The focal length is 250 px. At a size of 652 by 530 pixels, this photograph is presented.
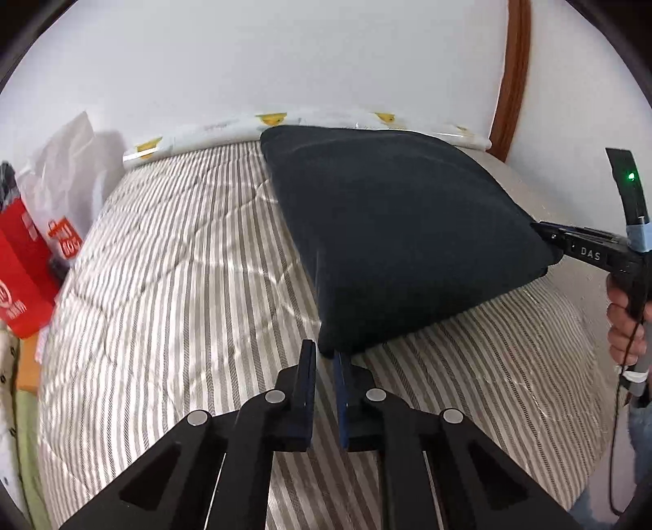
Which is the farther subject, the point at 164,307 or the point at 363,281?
the point at 164,307

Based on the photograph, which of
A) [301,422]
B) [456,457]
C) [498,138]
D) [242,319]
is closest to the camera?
[456,457]

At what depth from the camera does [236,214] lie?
235mm

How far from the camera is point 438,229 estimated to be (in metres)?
0.155

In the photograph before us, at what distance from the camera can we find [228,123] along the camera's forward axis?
0.371m

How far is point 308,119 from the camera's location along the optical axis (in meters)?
0.402

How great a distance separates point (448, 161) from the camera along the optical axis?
250 millimetres

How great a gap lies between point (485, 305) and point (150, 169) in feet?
1.631

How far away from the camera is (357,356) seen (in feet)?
0.473

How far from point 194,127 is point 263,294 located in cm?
41.1

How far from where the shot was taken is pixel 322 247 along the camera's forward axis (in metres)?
0.143

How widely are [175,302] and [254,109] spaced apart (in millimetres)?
420

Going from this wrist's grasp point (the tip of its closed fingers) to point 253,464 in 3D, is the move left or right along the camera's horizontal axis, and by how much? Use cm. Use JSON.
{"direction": "left", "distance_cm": 1.8}

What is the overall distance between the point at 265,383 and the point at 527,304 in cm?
22.7

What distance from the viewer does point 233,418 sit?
7.2 centimetres

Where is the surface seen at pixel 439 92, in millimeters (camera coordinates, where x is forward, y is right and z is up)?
(444, 286, 473)

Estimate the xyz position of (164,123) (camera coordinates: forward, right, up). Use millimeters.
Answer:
(341, -313, 310)

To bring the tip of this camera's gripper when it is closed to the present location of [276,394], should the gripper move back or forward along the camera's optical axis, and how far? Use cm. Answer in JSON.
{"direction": "back", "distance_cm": 5.2}

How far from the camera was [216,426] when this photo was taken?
0.218 feet

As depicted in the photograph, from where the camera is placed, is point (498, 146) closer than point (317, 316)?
No

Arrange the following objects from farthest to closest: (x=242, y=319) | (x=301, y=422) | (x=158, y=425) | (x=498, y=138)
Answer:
(x=498, y=138) > (x=242, y=319) > (x=158, y=425) > (x=301, y=422)

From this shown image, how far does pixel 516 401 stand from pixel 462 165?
0.261m

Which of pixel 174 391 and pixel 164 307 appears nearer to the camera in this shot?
pixel 174 391

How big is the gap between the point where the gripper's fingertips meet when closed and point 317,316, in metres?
0.035

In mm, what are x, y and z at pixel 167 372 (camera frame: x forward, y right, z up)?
(126, -97, -56)

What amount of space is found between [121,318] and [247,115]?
1.409ft

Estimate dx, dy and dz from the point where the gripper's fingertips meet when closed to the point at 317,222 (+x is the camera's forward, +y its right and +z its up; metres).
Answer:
(0.028, -0.004, 0.073)
